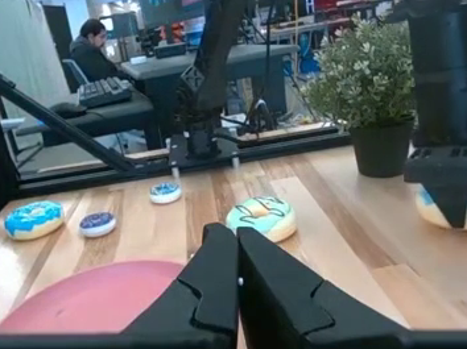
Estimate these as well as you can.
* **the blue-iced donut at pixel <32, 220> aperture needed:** 8.1 centimetres
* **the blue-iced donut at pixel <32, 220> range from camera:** 60.6 centimetres
